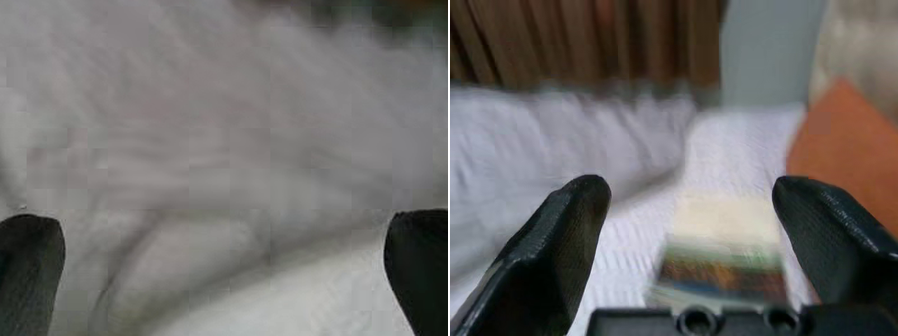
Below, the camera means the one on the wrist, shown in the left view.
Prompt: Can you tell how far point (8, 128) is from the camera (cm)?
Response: Depth: 46.7 centimeters.

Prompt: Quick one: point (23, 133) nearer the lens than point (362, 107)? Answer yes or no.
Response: Yes.

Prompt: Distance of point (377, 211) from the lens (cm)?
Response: Depth: 57.9 centimeters.

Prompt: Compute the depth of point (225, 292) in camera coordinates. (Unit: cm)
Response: Around 46.2 centimeters.

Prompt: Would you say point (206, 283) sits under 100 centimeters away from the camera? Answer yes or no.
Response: Yes.

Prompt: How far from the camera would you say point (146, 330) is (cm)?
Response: 42.1 centimeters.

